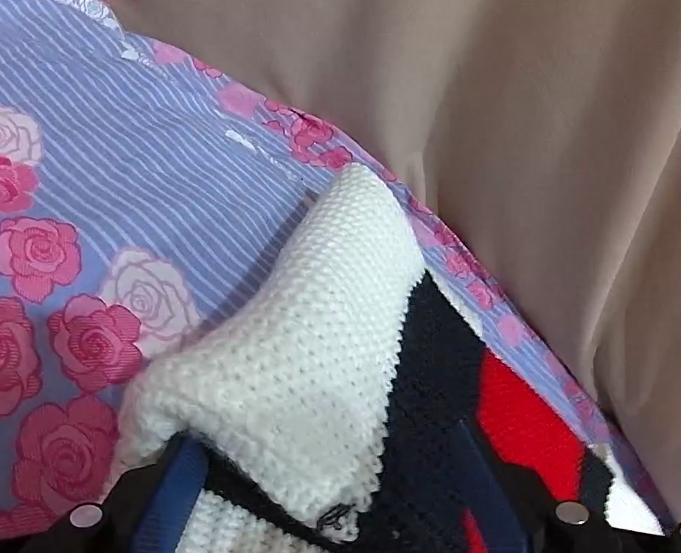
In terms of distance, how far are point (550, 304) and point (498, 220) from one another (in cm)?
9.9

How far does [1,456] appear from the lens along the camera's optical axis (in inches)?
3.40

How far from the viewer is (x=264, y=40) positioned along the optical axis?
1.096 ft

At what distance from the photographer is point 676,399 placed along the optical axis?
0.353m

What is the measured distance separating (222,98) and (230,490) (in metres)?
0.265

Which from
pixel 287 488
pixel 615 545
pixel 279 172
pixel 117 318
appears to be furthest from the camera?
pixel 279 172

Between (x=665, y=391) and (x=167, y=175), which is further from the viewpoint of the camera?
(x=665, y=391)

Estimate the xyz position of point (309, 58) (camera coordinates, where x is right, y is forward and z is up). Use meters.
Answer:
(-0.023, 0.340, 0.176)

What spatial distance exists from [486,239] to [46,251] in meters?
0.359

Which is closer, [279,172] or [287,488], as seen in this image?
[287,488]

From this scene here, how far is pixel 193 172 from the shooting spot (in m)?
0.216

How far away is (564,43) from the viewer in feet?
0.888

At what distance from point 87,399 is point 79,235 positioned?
2.51 inches

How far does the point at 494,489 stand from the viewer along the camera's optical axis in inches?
3.33

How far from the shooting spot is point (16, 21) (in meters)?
0.181

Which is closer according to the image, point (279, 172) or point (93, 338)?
point (93, 338)

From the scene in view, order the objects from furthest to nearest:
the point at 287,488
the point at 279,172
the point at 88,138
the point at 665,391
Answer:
the point at 665,391, the point at 279,172, the point at 88,138, the point at 287,488

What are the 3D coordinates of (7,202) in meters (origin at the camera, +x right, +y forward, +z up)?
(-0.119, 0.131, 0.029)

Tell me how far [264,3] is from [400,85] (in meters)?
0.127

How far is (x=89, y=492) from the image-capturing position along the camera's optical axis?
0.098 m

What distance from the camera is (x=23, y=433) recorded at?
3.72 inches

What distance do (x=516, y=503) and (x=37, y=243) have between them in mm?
159

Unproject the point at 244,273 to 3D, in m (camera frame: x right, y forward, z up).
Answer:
(-0.042, 0.199, 0.001)
